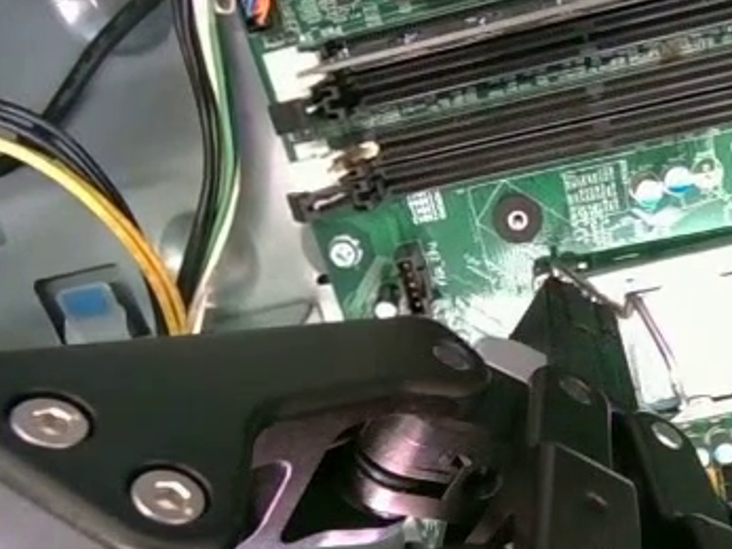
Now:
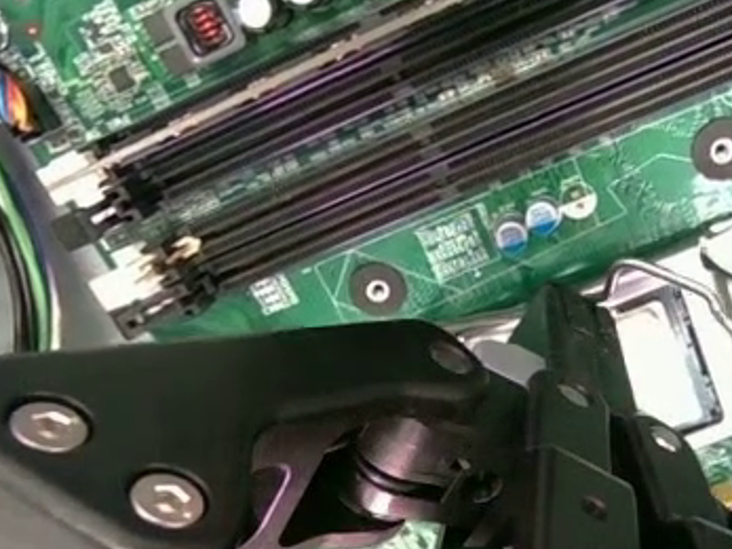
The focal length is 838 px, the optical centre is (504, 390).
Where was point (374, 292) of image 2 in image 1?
[514, 220]
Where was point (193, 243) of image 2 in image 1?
[373, 148]
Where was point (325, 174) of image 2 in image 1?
[500, 110]
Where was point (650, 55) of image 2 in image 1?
out of view
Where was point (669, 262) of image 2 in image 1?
out of view
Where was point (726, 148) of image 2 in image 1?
out of view
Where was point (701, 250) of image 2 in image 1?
out of view
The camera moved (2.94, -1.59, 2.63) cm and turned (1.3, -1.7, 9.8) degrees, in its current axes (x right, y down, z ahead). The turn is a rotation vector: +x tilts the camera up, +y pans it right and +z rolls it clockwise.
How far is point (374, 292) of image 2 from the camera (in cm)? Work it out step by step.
In image 1: (514, 220)
Lens distortion: small
Corrected for the turn = (514, 220) rotated by (-1.3, 1.7, -9.8) degrees = (511, 238)
Parallax in x = 511 − 374 = 137 px
Pixels from centre = 511 − 504 = 7 px
Depth = (focal length × move right − pixels from centre × move ahead) / parallax = (838 × 2.94 − 7 × 2.63) / 137 = (2463.72 − 18.41) / 137 = 2445.31 / 137 = 17.8 cm
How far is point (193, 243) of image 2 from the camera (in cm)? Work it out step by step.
In image 1: (373, 148)
Lens distortion: small
Corrected for the turn = (373, 148) rotated by (-1.3, 1.7, -9.8) degrees = (362, 193)
Parallax in x = 362 − 193 = 169 px
Pixels from centre = 362 − 504 = -142 px
Depth = (focal length × move right − pixels from centre × move ahead) / parallax = (838 × 2.94 − (-142) × 2.63) / 169 = (2463.72 − (-373.46)) / 169 = 2837.18 / 169 = 16.8 cm
